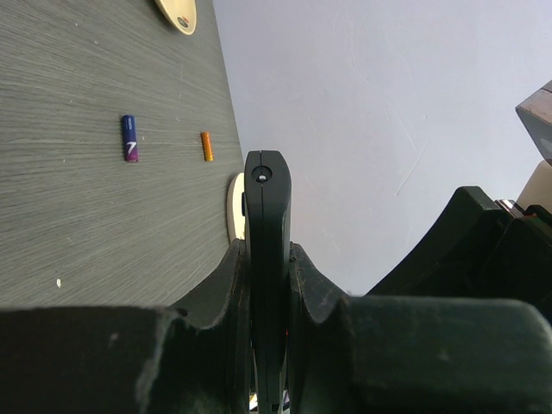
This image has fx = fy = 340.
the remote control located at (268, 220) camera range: 8.9 cm
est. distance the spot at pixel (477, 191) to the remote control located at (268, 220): 12.1 cm
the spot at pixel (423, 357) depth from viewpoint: 3.1 cm
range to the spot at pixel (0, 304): 17.6 cm
